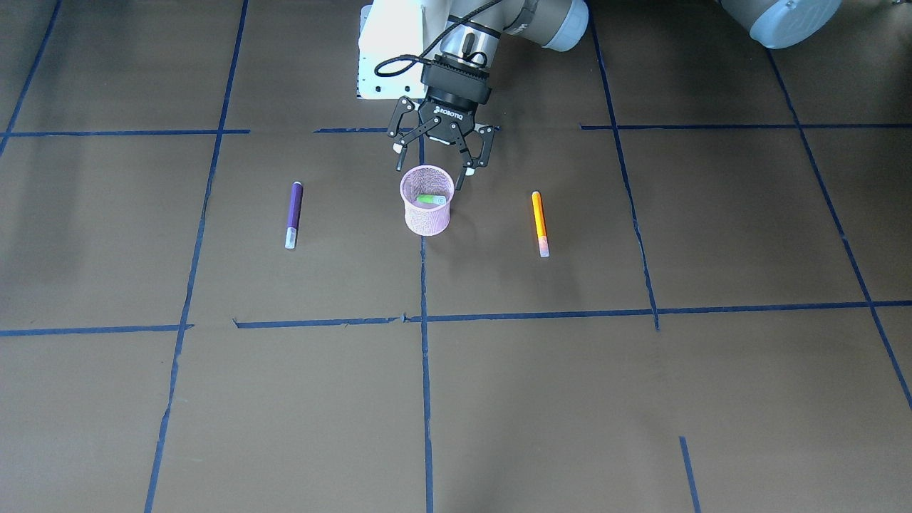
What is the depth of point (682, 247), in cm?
91.6
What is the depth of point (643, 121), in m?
1.029
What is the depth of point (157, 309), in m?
0.821
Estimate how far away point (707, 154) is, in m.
1.008
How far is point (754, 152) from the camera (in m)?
1.015
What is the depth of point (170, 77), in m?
1.021
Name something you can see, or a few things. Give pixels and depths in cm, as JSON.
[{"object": "orange highlighter pen", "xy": [541, 227], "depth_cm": 91.1}, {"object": "purple highlighter pen", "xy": [296, 192], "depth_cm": 91.8}]
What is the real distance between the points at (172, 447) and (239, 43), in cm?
82.2
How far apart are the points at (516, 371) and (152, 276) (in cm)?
64.0
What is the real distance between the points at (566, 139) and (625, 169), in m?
0.134
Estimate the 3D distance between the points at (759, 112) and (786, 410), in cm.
63.2
